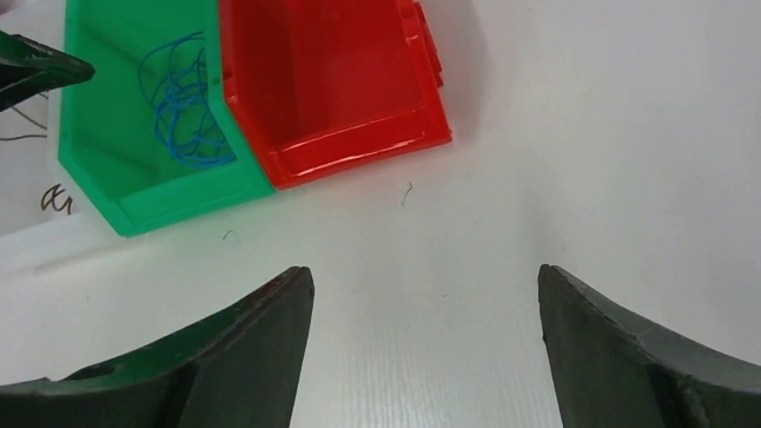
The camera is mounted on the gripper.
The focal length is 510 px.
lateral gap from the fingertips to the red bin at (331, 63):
7.0 cm to the left
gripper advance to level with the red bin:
24.6 cm
